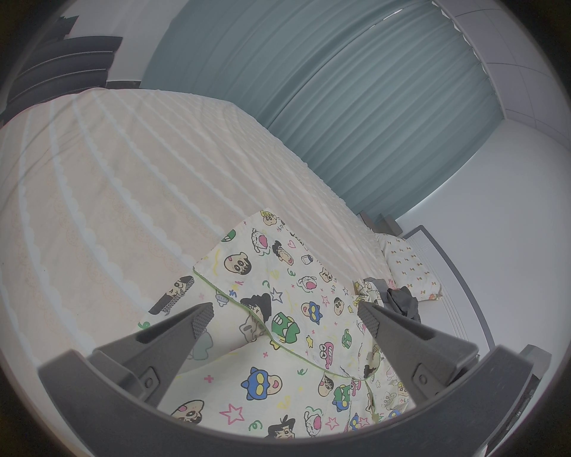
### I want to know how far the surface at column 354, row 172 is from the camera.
54 inches

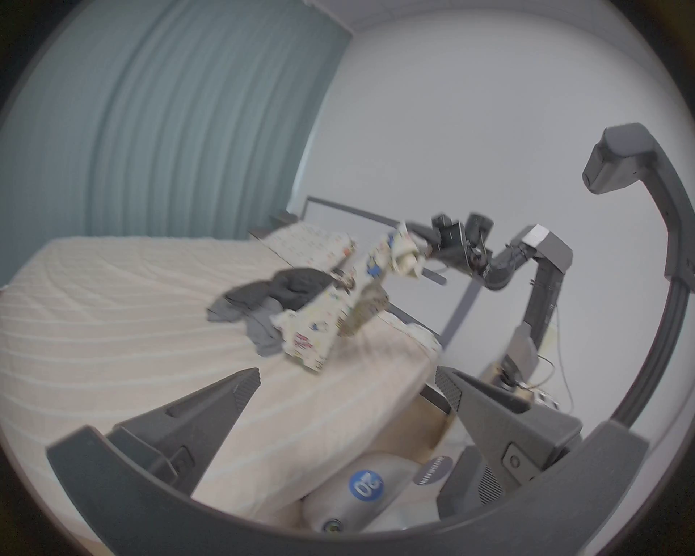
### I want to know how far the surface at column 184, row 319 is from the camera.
18 inches

